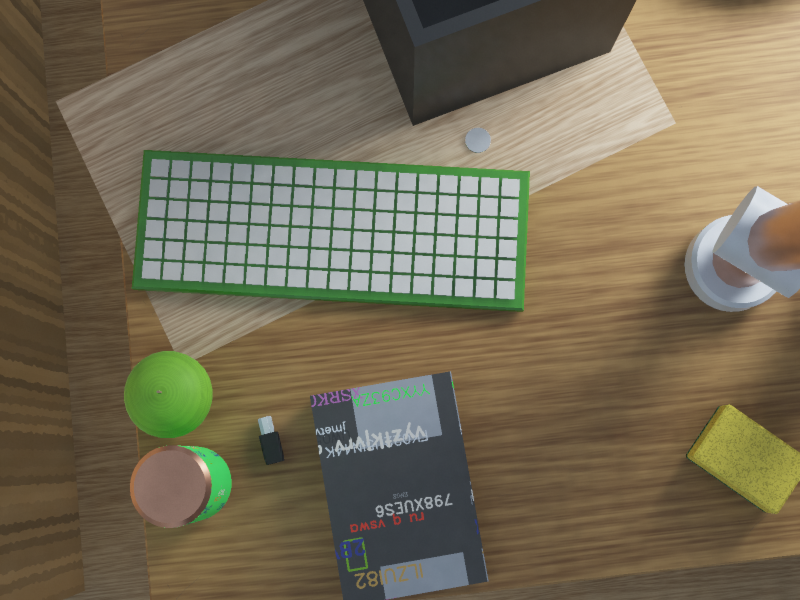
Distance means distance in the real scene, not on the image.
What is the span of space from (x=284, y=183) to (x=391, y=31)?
0.179 metres

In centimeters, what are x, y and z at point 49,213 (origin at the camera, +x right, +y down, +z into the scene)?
(-51.1, -12.6, 176.5)

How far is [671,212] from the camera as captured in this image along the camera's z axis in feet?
3.690

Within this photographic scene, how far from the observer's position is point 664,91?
1.140 m

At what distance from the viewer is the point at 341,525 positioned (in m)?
1.055

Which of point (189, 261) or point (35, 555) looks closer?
point (189, 261)

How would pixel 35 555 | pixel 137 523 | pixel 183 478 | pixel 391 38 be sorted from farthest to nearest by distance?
pixel 137 523 > pixel 35 555 > pixel 391 38 > pixel 183 478

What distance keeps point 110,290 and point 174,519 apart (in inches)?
34.40

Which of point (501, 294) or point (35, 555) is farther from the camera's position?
point (35, 555)

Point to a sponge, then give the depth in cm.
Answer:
[747, 459], 106.1 cm

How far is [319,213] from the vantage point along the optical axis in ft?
3.636

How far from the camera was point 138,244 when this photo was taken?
3.636 ft

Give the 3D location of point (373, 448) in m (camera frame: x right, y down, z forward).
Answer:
(-0.023, 0.130, 1.064)

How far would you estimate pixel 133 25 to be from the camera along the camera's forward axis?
3.774ft

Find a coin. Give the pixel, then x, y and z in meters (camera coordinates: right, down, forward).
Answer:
(477,140), at (0.072, -0.149, 1.132)

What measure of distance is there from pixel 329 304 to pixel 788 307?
422mm

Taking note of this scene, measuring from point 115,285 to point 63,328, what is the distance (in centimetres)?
9.7

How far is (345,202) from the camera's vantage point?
3.640 ft

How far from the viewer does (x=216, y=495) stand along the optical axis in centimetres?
100.9
